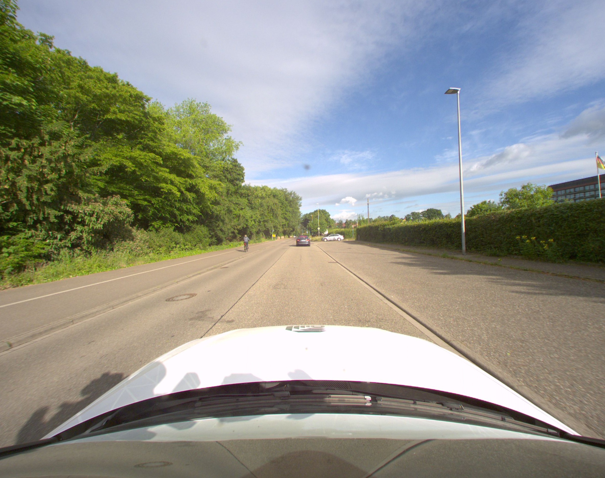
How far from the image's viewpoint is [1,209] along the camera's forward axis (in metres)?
8.42

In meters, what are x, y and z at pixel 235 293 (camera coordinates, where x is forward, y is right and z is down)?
(6.75, -1.90, 1.49)

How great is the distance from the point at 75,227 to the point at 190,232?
11.8 metres

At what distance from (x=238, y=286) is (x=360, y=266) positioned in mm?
6155

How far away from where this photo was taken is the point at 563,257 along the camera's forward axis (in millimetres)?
8422

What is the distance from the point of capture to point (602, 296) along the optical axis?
484cm

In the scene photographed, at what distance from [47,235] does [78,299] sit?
654 centimetres

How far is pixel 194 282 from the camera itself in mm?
9026

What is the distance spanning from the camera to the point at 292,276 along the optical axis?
9.25 metres

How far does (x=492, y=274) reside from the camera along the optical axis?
7.74 metres

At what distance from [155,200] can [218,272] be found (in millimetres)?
8791

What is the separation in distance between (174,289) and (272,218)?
205 ft

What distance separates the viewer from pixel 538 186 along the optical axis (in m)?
12.1

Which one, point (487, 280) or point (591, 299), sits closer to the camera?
point (591, 299)

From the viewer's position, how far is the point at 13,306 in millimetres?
5789

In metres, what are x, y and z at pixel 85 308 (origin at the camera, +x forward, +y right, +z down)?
(5.70, -5.17, 1.62)

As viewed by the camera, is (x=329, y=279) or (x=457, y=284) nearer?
(x=457, y=284)

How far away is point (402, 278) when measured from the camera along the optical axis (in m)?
8.06

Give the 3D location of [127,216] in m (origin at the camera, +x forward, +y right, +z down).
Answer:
(12.62, -9.25, -1.17)

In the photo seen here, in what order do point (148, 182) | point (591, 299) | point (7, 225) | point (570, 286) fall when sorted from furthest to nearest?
1. point (148, 182)
2. point (7, 225)
3. point (570, 286)
4. point (591, 299)

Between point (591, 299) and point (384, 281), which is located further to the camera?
point (384, 281)

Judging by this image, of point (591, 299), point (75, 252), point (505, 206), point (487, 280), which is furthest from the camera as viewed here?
point (505, 206)

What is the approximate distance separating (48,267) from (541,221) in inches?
741
